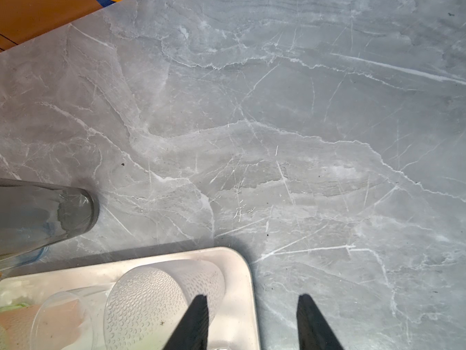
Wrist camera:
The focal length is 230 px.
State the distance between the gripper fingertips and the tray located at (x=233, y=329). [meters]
Approximately 0.193 m
